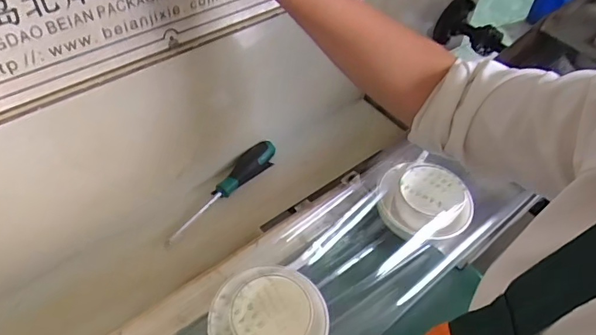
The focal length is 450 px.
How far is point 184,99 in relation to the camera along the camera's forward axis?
55.4 cm

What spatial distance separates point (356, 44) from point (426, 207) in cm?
20.4

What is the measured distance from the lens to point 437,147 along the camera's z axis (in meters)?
0.412

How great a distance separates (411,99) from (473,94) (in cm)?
6.0

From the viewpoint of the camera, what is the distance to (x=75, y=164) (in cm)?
48.2

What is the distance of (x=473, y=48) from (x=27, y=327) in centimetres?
95.0

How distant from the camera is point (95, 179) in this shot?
51.5 cm

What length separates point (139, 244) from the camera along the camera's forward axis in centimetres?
58.2

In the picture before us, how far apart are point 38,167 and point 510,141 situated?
0.436m

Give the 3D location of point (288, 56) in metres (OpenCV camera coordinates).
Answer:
(-0.012, -0.140, 0.564)

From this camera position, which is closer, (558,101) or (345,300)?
(558,101)

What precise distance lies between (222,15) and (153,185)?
0.796 ft

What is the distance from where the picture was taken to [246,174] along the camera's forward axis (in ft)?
2.064

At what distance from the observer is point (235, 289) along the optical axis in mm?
430

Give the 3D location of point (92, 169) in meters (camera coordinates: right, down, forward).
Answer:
(-0.232, 0.002, 0.505)

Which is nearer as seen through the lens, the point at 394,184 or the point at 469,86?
the point at 469,86

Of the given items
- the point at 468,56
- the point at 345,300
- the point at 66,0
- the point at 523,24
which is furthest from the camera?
the point at 523,24

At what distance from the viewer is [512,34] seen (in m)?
2.355

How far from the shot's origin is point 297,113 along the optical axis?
2.160ft

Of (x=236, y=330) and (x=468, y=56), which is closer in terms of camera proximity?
(x=236, y=330)

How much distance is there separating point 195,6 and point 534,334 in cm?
40.6

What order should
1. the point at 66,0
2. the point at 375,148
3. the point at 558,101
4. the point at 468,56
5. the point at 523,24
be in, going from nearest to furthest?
the point at 558,101 → the point at 66,0 → the point at 375,148 → the point at 468,56 → the point at 523,24

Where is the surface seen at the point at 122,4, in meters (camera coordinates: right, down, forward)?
(-0.161, -0.149, 0.410)
